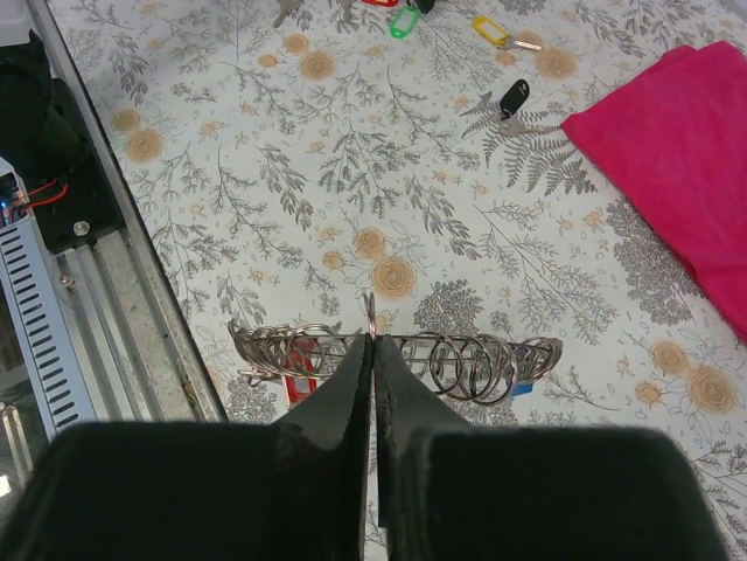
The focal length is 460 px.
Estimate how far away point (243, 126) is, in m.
0.473
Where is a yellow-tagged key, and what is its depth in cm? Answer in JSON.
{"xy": [483, 23], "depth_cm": 52.0}
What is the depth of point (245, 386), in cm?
38.5
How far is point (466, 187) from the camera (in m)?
0.449
